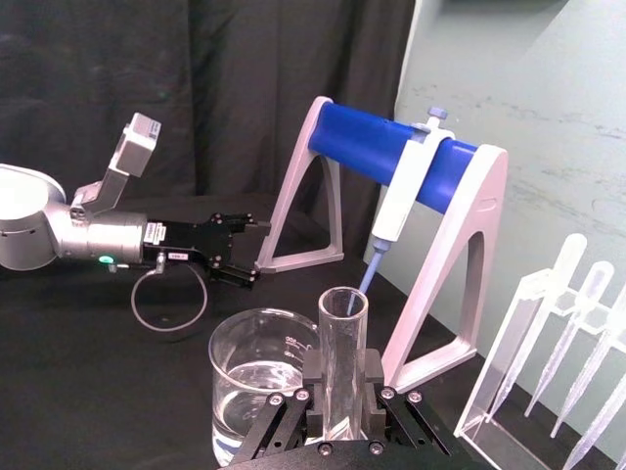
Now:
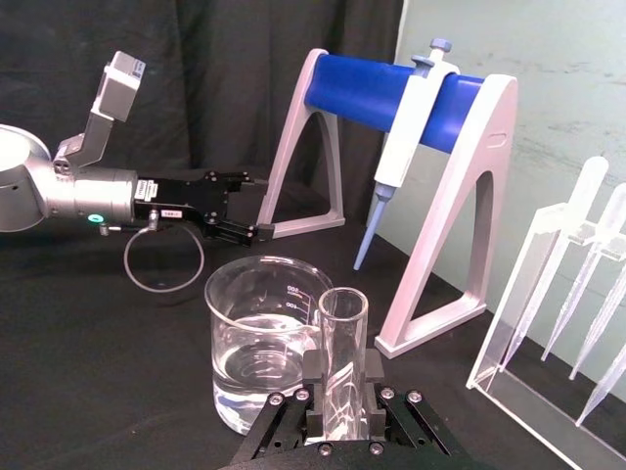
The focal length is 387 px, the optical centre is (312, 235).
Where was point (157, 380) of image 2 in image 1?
[159, 420]
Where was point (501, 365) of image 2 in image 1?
[488, 414]
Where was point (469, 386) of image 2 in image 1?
[456, 434]
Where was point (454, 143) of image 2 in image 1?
[447, 205]
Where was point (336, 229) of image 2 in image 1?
[336, 264]
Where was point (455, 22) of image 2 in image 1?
[456, 65]
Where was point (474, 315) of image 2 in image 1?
[466, 359]
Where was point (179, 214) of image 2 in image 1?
[185, 257]
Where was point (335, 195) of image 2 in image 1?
[335, 232]
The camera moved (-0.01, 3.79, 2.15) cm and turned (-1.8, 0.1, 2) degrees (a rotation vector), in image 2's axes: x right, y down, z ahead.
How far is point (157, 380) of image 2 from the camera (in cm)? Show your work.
Same point in image 1: (159, 420)
Lens distortion: small
Without the rotation = (159, 420) rotated by (1.8, -0.1, -2) degrees = (167, 411)
Shift in y = 411 - 380 = 31 px
Pixels from centre = 411 - 235 = 176 px
Depth = (focal length * move down - pixels from centre * move ahead) / shift = (387 * 3.79 - 176 * 2.15) / 31 = (1466.73 - 378.4) / 31 = 1088.33 / 31 = 35.1 cm
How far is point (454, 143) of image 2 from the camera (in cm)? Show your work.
Same point in image 1: (447, 205)
Lens distortion: small
Without the rotation = (447, 205) rotated by (1.8, -0.1, -2) degrees = (445, 188)
Shift in y = 188 - 143 = 45 px
Pixels from centre = 188 - 235 = -47 px
Depth = (focal length * move down - pixels from centre * move ahead) / shift = (387 * 3.79 - (-47) * 2.15) / 45 = (1466.73 - (-101.05)) / 45 = 1567.78 / 45 = 34.8 cm
